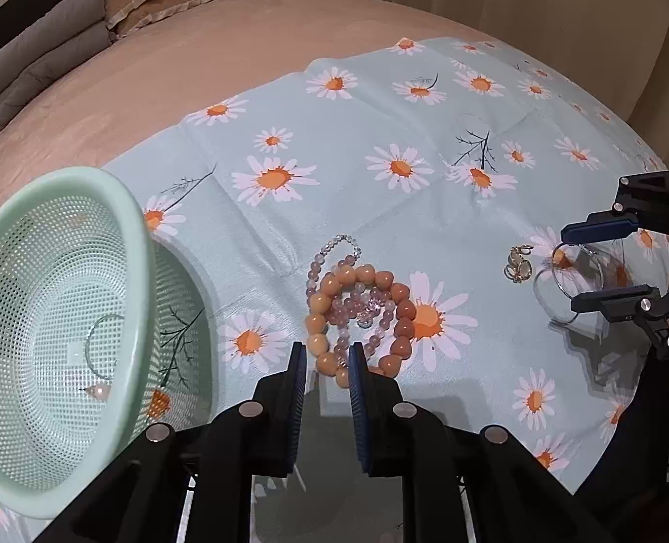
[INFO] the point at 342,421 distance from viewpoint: 15 centimeters
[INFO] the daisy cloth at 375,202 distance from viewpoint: 22 centimeters
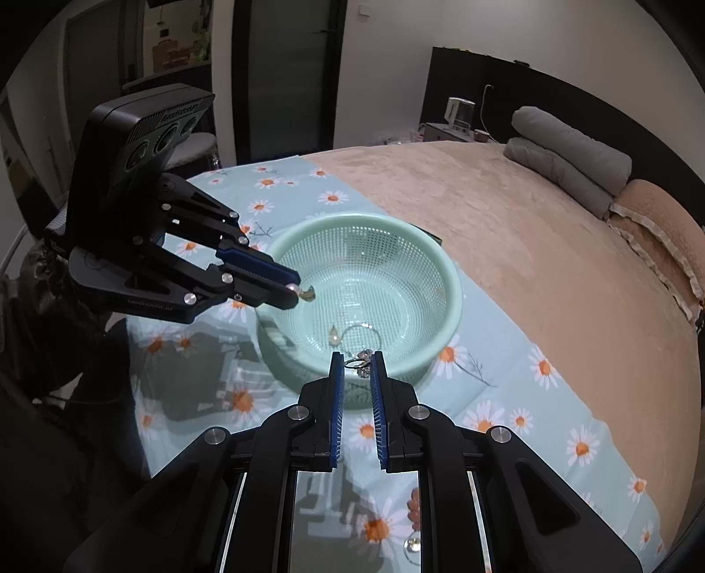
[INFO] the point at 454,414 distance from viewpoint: 25 centimeters
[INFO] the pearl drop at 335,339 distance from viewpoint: 30 centimeters
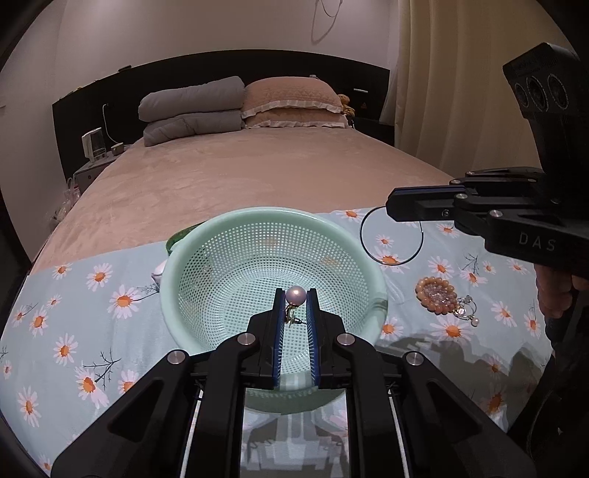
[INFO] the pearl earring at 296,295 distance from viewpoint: 12 centimeters
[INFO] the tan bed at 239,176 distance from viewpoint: 57 centimeters
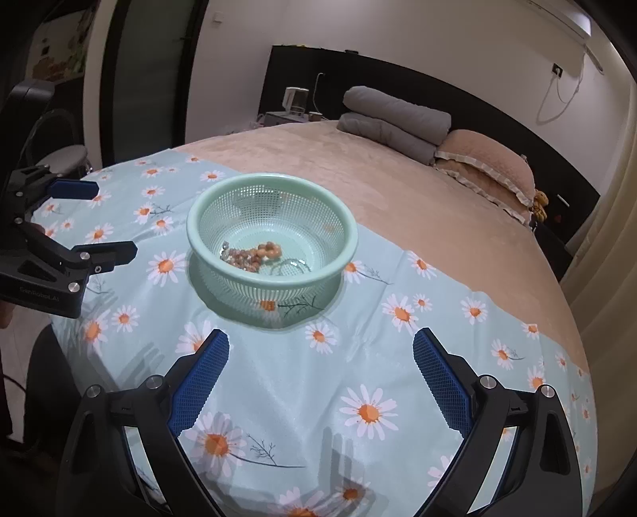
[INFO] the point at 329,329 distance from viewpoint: 28 centimeters
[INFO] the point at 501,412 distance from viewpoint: 5 centimeters
